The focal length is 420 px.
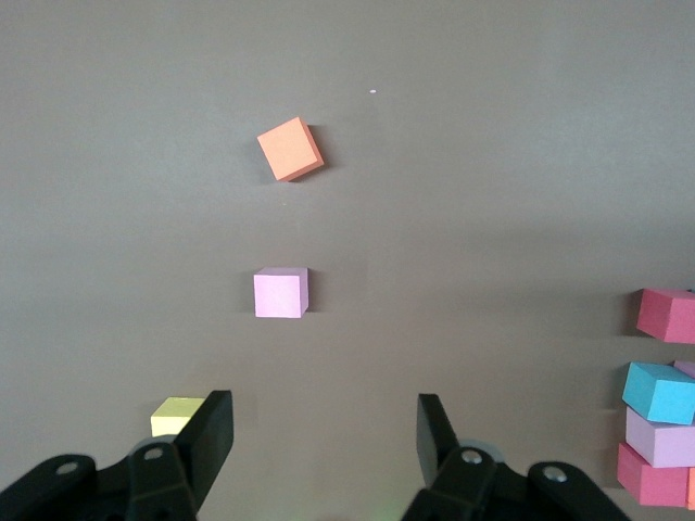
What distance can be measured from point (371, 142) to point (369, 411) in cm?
40.7

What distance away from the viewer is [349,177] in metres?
0.596

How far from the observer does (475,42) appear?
1.819 feet

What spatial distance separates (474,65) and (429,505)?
0.588 metres

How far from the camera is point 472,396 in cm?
64.3

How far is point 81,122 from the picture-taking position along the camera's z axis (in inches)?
23.83

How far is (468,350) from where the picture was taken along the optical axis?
2.068 feet

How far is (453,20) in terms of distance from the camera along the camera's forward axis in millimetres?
551

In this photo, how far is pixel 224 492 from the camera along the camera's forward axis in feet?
2.301

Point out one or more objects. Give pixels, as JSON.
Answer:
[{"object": "spare yellow block", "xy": [179, 415]}]

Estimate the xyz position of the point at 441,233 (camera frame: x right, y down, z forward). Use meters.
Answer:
(0.129, -0.045, 0.602)

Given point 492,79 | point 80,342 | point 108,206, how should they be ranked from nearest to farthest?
point 492,79 → point 108,206 → point 80,342

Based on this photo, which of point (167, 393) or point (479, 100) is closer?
point (479, 100)

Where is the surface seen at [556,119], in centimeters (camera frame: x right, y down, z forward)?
(27.8, -19.7, 56.5)

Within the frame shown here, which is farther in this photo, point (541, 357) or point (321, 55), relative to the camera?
point (541, 357)

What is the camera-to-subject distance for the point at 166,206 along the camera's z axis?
2.034 ft

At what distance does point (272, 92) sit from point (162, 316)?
0.375m

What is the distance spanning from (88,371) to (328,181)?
0.496 meters
